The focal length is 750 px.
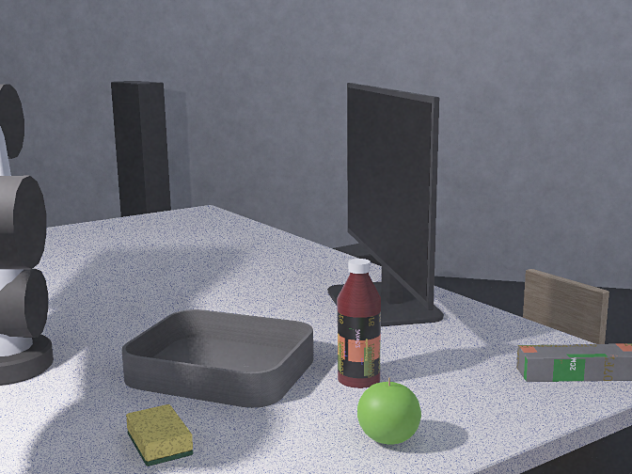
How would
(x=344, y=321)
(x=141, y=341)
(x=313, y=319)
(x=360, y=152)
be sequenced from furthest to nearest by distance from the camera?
1. (x=360, y=152)
2. (x=313, y=319)
3. (x=141, y=341)
4. (x=344, y=321)

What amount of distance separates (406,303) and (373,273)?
8.94 inches

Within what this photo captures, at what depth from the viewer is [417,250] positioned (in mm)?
1173

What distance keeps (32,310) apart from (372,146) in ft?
2.168

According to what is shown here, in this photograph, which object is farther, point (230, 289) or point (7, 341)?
point (230, 289)

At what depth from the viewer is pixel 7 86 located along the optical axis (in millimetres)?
1008

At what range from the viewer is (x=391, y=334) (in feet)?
4.130

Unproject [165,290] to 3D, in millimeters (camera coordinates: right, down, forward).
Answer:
(-304, 107, 1498)

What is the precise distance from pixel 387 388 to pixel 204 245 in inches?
39.91

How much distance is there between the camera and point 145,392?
3.438ft

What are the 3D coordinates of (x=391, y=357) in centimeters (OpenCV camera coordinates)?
(11.6, 18.6, 116.4)

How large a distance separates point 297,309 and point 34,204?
644mm

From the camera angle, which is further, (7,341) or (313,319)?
(313,319)

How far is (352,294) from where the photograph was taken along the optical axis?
3.400ft

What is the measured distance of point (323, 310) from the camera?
54.05 inches

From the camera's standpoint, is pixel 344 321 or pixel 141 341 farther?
pixel 141 341

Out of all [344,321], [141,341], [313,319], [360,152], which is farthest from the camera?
[360,152]

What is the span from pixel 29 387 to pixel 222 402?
0.952ft

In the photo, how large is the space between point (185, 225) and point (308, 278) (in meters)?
0.610

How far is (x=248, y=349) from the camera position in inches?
46.89

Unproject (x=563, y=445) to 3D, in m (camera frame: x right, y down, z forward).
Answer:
(0.304, 0.256, 0.940)

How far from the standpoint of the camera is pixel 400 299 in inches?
54.20

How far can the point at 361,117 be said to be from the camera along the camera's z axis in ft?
4.757
